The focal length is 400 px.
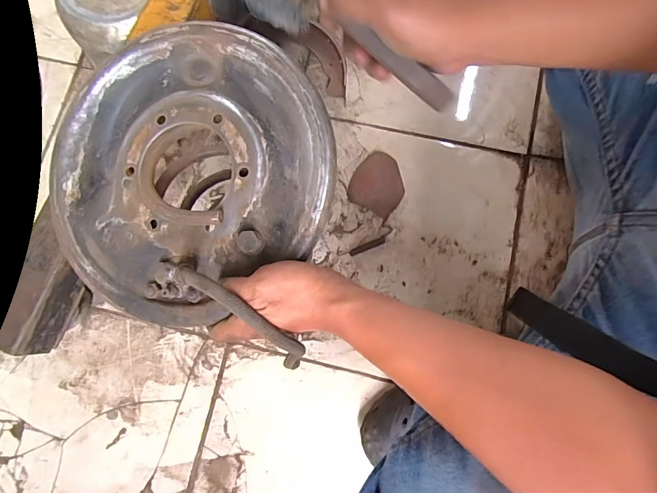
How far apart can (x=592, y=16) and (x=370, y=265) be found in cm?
43.2

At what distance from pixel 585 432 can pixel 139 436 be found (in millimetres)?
598

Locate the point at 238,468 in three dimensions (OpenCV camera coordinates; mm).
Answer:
(-132, 325, 584)

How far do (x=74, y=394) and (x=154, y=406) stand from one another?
12.4cm

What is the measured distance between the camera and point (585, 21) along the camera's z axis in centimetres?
25.7

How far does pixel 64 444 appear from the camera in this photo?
0.59 meters

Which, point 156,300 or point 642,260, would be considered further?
point 156,300

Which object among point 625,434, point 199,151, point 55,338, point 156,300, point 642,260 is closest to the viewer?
point 625,434

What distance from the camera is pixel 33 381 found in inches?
23.87

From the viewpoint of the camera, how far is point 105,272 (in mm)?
364

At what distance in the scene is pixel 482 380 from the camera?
225 millimetres

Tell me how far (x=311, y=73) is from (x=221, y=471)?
661 millimetres

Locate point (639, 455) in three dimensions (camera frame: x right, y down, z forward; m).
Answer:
(0.145, 0.098, 0.186)

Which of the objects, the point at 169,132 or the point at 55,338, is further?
the point at 55,338

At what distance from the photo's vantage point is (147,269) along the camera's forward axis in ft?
1.19

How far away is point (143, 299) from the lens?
0.35 m

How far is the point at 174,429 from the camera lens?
59.3 centimetres

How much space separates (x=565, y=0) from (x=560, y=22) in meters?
0.01

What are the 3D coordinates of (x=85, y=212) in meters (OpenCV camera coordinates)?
(-0.232, -0.032, 0.380)

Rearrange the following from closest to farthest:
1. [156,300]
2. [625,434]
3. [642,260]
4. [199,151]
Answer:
[625,434] < [642,260] < [156,300] < [199,151]

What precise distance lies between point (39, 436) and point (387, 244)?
59.9 cm

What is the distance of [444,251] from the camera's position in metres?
0.64
